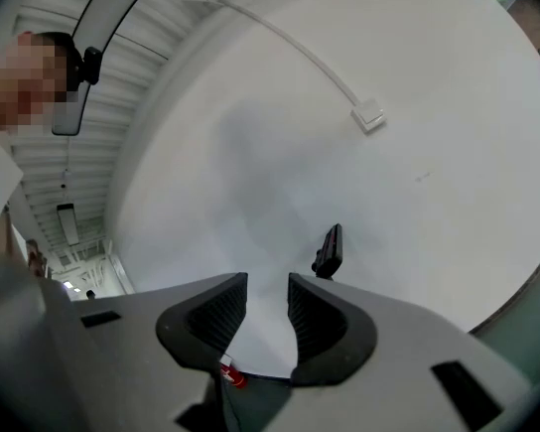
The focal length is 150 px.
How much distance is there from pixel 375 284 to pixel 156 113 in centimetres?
156.8

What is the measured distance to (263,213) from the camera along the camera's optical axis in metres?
0.601

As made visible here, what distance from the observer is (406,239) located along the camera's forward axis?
0.421 m

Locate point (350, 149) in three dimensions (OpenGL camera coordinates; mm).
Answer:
(269, 215, -431)

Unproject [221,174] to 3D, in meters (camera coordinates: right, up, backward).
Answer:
(-0.216, 0.185, -0.636)

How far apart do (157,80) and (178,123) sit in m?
0.589

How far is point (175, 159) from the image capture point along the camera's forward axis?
0.741 m

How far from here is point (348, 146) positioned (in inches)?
16.98

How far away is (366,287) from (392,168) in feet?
1.479

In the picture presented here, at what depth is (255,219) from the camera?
62.2 centimetres

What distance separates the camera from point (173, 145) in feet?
2.388

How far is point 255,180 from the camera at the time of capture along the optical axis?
0.582 m

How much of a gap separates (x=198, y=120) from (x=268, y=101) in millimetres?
389

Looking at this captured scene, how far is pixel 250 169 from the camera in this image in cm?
57.9

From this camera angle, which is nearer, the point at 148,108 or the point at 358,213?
the point at 358,213

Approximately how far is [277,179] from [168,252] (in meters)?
0.957

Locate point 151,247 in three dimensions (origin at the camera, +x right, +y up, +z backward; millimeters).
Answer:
(-995, -287, -1070)

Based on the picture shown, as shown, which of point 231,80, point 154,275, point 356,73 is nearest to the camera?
point 356,73

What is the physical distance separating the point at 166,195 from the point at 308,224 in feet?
2.824

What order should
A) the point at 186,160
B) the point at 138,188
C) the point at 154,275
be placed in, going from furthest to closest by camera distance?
the point at 154,275 > the point at 138,188 > the point at 186,160

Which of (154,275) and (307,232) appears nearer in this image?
(307,232)

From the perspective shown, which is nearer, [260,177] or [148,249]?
[260,177]

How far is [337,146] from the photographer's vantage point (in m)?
0.444
